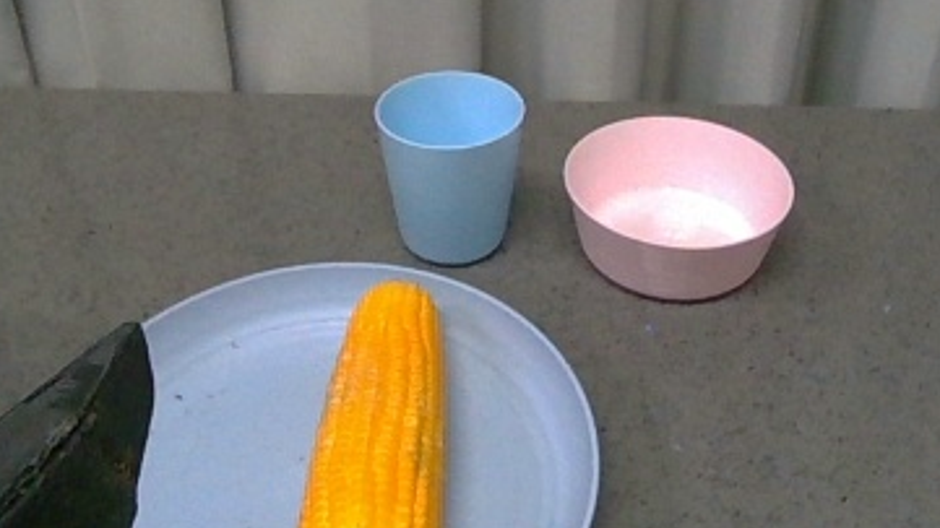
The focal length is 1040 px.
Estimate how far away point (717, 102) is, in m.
0.730
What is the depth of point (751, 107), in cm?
70.7
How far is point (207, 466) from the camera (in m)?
0.435
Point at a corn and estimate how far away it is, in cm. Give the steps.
Location: (371, 521)
Endpoints: (315, 444), (442, 458)
Size in the image = √((442 - 315)² + (458 - 444)²) = 128 px
Actual size ≈ 4.8 cm
Depth = focal length × actual size / size in the image = 1040 × 4.8 / 128 = 39.0 cm
